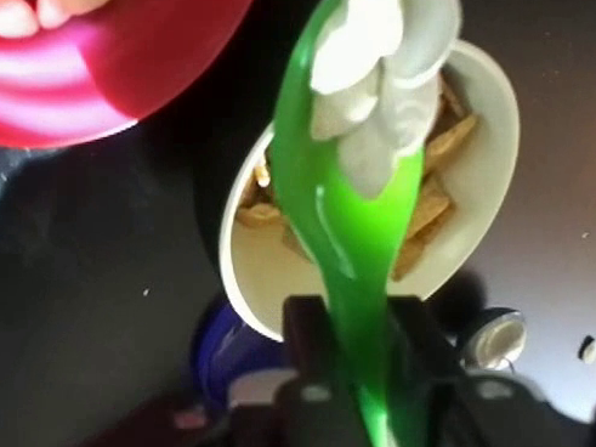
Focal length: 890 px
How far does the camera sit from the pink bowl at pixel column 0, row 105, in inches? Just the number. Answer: 9.4
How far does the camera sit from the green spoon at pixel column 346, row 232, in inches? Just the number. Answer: 6.1
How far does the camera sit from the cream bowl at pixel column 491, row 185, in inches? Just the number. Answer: 12.6
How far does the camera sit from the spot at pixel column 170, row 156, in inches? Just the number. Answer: 12.8
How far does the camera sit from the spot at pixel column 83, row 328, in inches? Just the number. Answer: 13.6
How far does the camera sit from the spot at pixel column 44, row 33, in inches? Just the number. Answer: 10.5
